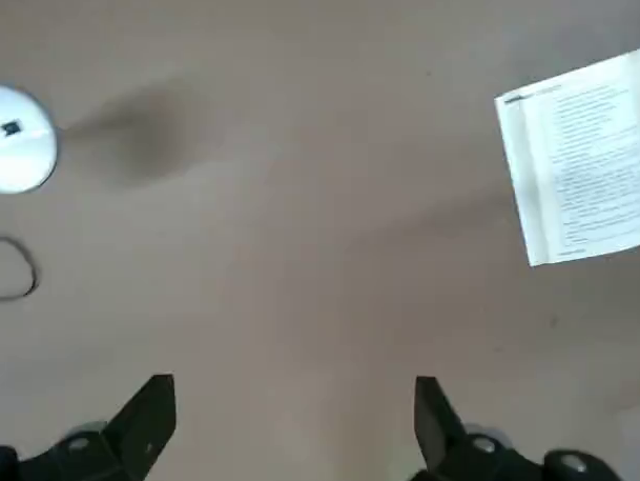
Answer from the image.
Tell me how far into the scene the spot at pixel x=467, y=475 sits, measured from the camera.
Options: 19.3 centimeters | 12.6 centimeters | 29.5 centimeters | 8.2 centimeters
8.2 centimeters
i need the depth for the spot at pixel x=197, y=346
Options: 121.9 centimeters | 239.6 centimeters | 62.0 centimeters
62.0 centimeters
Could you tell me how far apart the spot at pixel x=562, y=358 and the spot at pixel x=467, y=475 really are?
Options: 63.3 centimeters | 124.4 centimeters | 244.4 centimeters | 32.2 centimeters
63.3 centimeters
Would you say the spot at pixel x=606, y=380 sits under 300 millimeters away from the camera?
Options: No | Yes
No
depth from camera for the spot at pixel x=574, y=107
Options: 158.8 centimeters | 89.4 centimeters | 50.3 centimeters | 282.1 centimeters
50.3 centimeters
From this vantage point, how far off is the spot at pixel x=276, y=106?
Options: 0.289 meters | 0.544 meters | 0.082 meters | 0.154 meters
0.544 meters
